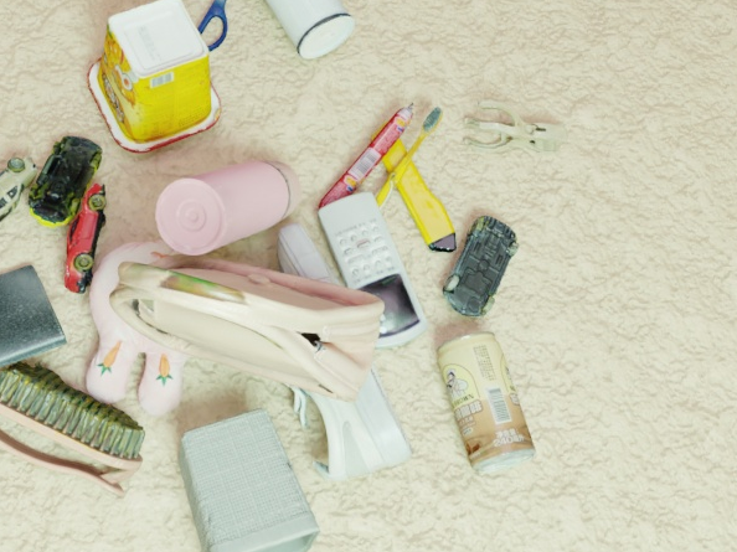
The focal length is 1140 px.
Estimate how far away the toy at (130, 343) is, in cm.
103.1
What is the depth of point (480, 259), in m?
1.077
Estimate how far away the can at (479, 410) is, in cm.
102.2
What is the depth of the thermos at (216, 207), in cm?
102.5
